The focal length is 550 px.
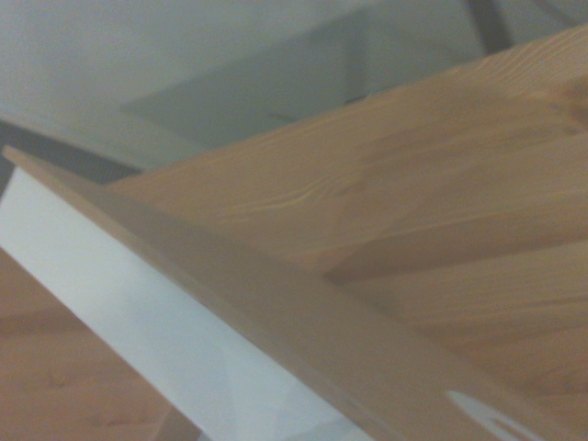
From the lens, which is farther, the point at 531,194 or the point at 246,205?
the point at 246,205

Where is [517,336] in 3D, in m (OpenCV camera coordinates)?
(0.166, 0.081, 0.412)

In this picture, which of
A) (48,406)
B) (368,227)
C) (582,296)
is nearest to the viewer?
(582,296)

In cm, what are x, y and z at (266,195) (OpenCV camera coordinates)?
(-2.4, -3.1, 53.7)

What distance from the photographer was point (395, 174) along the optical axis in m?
0.478

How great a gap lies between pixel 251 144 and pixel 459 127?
0.202 meters

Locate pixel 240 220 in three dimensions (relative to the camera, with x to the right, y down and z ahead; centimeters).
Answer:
(-5.0, -0.6, 54.6)

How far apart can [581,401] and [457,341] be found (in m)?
0.090

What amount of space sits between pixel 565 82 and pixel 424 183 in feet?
0.421

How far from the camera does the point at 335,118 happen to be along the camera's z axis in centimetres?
51.5

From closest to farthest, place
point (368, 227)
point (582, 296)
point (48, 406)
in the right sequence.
point (582, 296)
point (368, 227)
point (48, 406)

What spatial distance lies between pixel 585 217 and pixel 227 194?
0.318 meters

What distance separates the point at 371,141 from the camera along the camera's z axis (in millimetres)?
494

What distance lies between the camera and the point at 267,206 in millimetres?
534

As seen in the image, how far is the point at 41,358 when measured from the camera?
0.627m

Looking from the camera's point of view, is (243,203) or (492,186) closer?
(492,186)

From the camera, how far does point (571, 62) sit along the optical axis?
0.429m

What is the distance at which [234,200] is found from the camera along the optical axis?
554mm

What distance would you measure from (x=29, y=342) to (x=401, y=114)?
483 mm

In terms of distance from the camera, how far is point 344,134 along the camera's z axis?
508mm

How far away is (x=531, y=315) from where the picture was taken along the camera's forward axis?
411mm

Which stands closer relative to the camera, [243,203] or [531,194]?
[531,194]

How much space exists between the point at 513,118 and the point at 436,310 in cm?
16.3
